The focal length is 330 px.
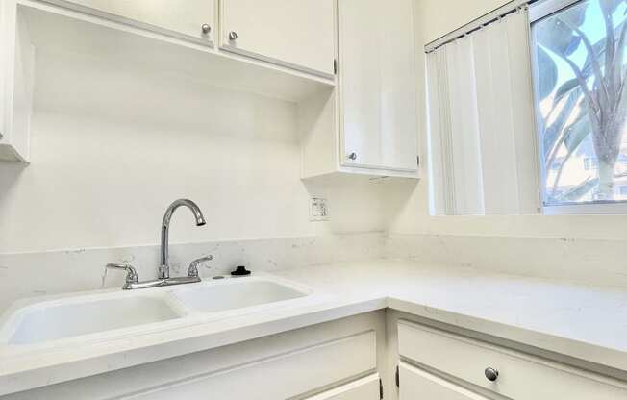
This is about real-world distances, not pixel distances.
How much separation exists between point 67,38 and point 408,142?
4.54 ft

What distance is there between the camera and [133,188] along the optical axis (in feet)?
3.95

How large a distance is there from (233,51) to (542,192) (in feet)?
4.19

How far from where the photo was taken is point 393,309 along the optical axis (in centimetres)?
100

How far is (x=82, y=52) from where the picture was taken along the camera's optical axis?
3.73 feet

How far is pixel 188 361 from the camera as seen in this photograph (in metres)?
0.70

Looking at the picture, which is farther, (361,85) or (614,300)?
(361,85)

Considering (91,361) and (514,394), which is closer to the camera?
(91,361)

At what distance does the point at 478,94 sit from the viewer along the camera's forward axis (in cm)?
146

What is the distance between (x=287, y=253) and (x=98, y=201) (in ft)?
2.53

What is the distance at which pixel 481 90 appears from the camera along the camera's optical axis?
1444mm

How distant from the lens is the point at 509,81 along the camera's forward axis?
1356 mm

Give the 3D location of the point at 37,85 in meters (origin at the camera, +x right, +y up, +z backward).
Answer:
(-0.91, 0.38, -1.08)

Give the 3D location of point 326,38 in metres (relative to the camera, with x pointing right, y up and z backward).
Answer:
(0.05, 0.66, -1.34)

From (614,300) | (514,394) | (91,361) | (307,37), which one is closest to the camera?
(91,361)

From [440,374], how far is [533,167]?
35.3 inches

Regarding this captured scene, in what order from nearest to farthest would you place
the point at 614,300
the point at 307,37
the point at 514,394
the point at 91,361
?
the point at 91,361 < the point at 514,394 < the point at 614,300 < the point at 307,37

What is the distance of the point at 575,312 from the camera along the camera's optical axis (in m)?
0.79

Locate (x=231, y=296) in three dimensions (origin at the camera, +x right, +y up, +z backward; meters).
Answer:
(-0.31, -0.37, -1.24)

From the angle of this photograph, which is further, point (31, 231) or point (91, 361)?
point (31, 231)

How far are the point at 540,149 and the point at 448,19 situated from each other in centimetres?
77

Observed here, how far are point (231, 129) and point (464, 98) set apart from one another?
3.52 ft

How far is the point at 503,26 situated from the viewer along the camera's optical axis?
138 centimetres
